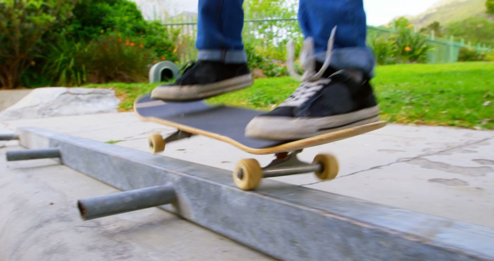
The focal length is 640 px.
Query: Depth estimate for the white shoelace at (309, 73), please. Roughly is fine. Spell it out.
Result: One hundred twenty-six centimetres
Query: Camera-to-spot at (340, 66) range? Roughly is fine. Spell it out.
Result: One hundred twenty-four centimetres
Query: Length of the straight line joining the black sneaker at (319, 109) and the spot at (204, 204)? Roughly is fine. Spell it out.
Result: Twenty-nine centimetres
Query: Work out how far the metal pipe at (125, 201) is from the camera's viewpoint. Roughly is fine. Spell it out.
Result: One hundred twenty-five centimetres
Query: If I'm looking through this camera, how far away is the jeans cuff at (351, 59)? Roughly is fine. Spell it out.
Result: One hundred twenty-four centimetres
